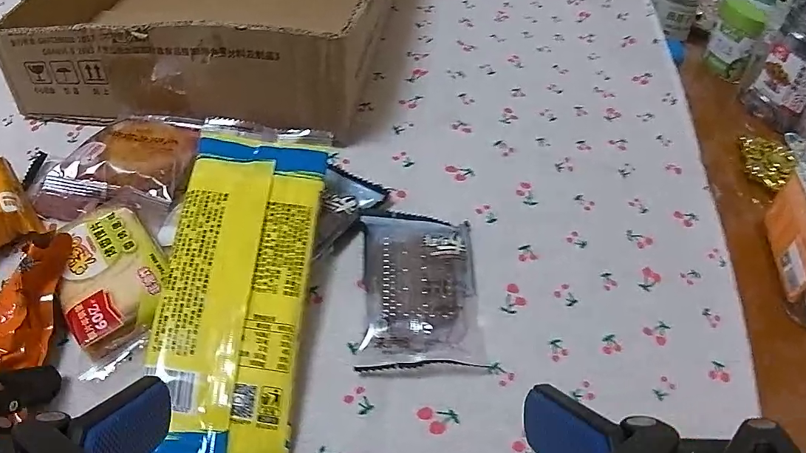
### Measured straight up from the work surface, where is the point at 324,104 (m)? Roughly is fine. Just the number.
0.03

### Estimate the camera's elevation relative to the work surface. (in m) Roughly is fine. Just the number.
0.22

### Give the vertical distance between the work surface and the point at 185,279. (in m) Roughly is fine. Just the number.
0.03

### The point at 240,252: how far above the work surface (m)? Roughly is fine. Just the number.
0.03

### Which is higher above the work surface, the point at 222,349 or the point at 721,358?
point at 222,349

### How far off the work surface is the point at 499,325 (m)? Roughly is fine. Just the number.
0.00

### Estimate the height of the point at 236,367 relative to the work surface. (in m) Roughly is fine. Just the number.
0.02

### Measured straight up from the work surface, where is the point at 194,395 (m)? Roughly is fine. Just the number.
0.02

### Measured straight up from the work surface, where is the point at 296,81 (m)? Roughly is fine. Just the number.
0.05

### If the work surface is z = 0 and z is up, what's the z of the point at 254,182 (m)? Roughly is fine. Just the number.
0.04

